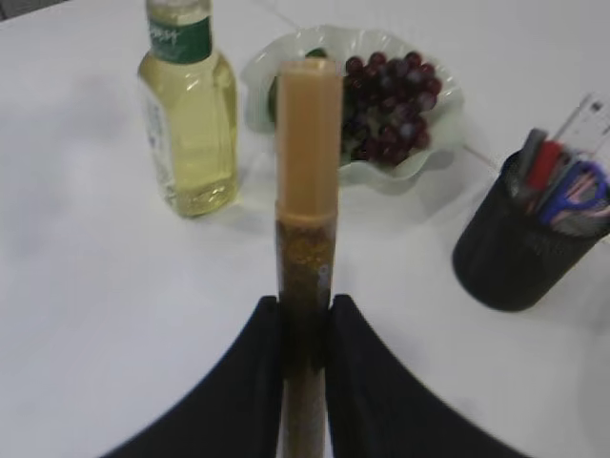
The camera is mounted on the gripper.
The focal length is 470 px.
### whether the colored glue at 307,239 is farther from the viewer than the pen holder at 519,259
Nope.

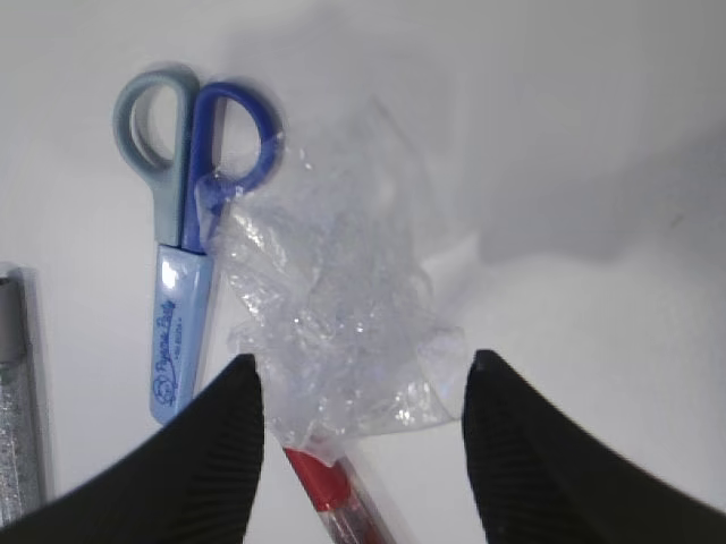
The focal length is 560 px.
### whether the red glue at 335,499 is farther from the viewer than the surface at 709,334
Yep.

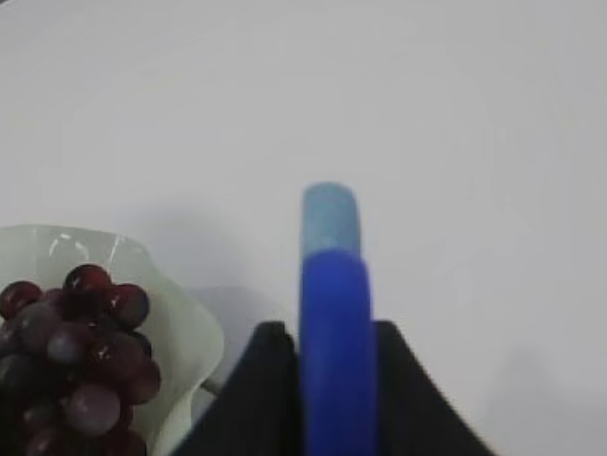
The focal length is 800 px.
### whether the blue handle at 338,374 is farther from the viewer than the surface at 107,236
Nope.

